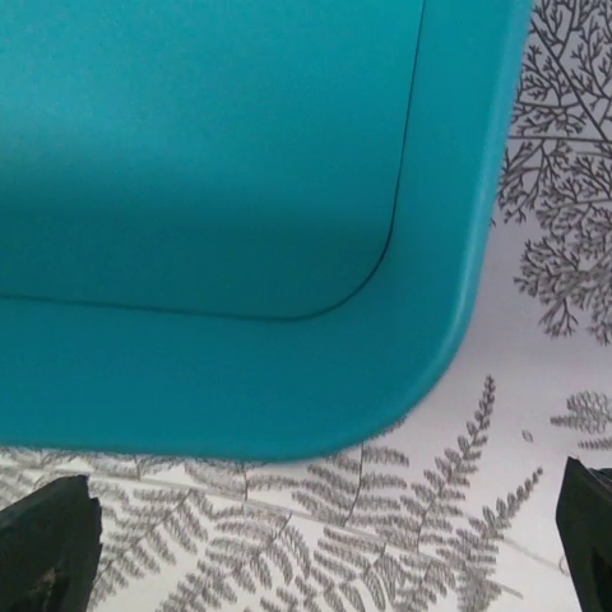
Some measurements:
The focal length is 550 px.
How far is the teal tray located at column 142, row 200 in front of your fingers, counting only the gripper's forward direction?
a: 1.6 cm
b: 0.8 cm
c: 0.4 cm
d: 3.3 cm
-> d
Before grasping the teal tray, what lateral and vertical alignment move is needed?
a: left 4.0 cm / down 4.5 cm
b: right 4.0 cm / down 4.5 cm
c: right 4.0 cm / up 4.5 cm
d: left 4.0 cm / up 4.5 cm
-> d
